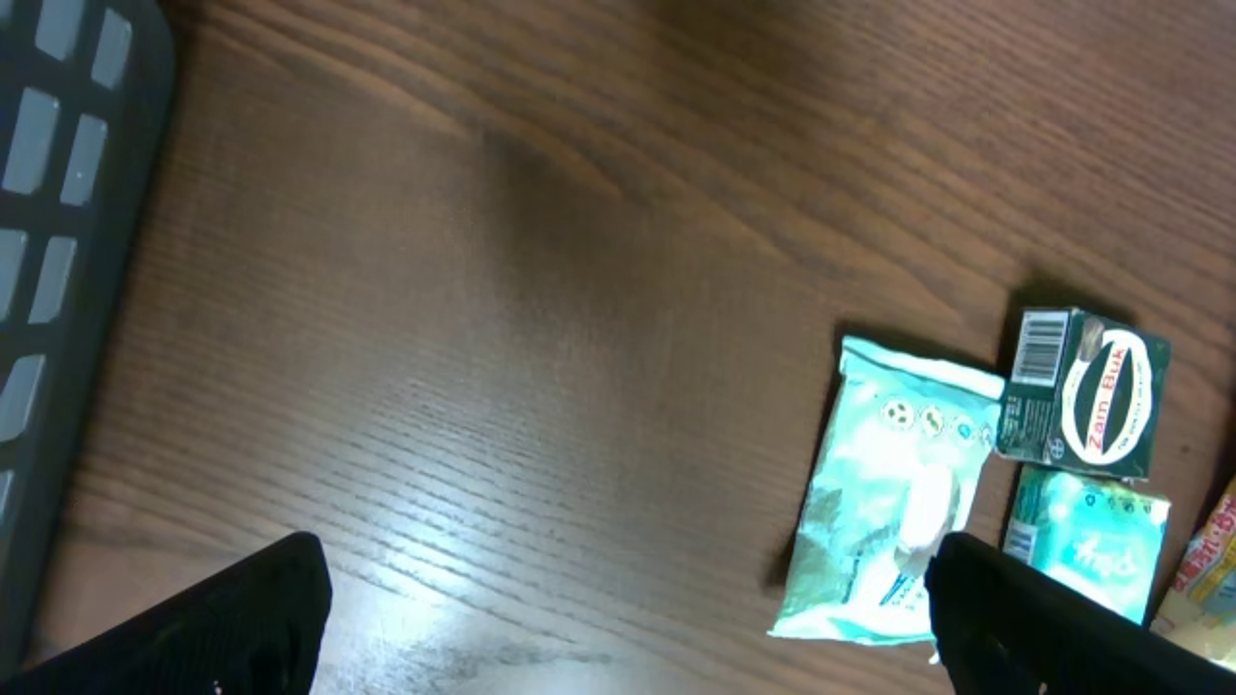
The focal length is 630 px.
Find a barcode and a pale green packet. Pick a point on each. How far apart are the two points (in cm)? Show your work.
Barcode: pixel (1045, 325), depth ≈ 25.8 cm
Pale green packet: pixel (916, 414), depth ≈ 24.4 cm
Offset across the image ≈ 7.0 cm
Depth offset = 25.8 - 24.4 = 1.4 cm
Straight-line distance = √(offset across the image² + depth offset²) = √(7.0² + 1.4²) = 7.1 cm
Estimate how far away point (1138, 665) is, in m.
0.060
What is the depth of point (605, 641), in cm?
26.1
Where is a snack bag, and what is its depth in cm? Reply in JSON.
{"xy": [1088, 528], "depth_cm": 25.4}
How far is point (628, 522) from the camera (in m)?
0.260
